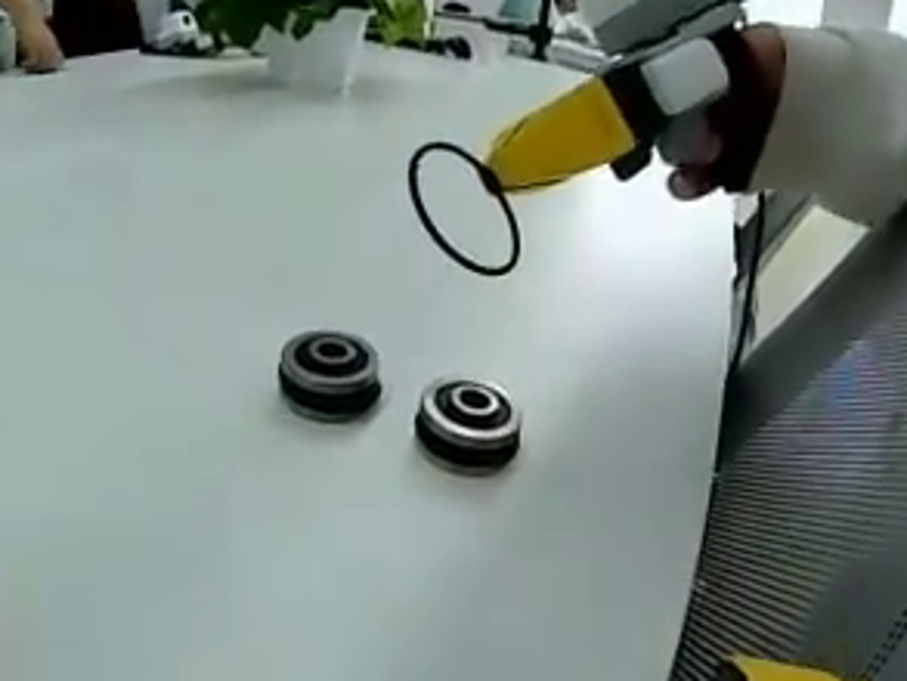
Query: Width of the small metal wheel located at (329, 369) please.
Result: 4.0 centimetres
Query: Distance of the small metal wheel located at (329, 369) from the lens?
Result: 26.3 centimetres
